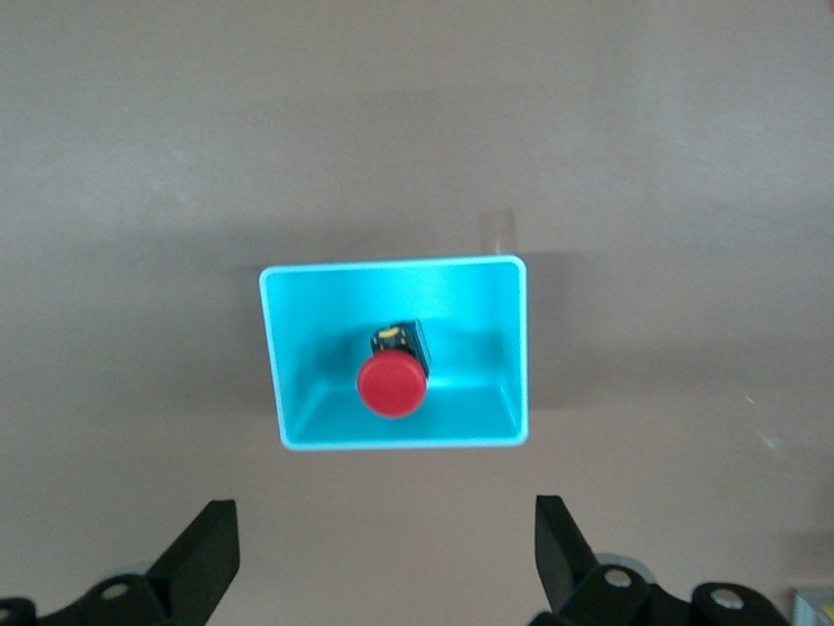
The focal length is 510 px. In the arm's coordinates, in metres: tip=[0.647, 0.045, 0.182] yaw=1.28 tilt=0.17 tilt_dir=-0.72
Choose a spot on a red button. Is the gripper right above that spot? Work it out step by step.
Red button: pixel (392, 387)
Going straight down, the gripper lands at: (416, 382)
Offset right in the image ≈ -0.014 m
Offset up in the image ≈ -0.003 m
Image right, in the arm's axes = (cos(yaw), sin(yaw)) = (cos(1.28), sin(1.28)) = (0.287, 0.958)
Image up, in the arm's axes = (-sin(yaw), cos(yaw)) = (-0.958, 0.287)
Move = offset right × image right + offset up × image up = -0.014 × (0.287, 0.958) + (-0.003) × (-0.958, 0.287) = (-0.001, -0.014) m
Target = tip + move = (0.647, 0.045) + (-0.001, -0.014) = (0.646, 0.031) m
Distance to move = √((-0.001)² + (-0.014)²) = 0.014 m
Lined up (within 0.02 m)? 0.014 < 0.02, so yes
